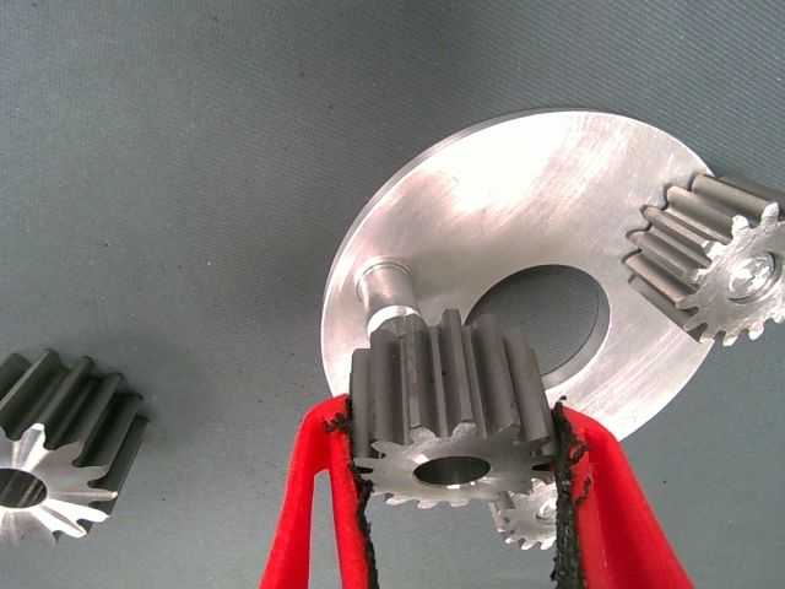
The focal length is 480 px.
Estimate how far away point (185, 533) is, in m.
0.190
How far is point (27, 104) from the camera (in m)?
0.110
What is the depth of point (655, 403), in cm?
18.2
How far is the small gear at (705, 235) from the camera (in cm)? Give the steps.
True size ≈ 4.5 cm
Endpoints: (705, 176), (705, 340)
Size in pixels = 340 − 176 = 164 px
Distance from the camera = focal length × true size / size in pixels = 480 × 4.5 / 164 = 13.2 cm
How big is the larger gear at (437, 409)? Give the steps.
True size ≈ 3.5 cm
Endpoints: (353, 420), (545, 396)
Size in pixels = √((545 − 353)² + (420 − 396)²) = 193 px
